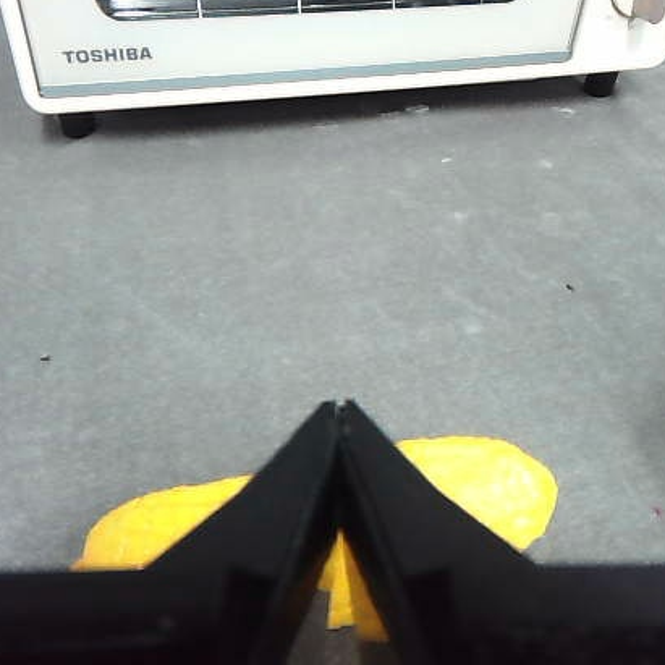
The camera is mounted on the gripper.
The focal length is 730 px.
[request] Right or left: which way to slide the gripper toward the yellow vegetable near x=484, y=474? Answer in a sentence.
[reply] In this image, the yellow vegetable near x=484, y=474 sits on the gripper's right.
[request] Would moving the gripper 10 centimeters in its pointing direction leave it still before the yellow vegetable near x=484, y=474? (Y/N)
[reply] N.
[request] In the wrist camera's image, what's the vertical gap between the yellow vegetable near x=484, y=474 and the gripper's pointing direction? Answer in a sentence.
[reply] On the wrist cam picture, the yellow vegetable near x=484, y=474 is away from where the fingers aim, vertically, by 5.1 centimeters down.
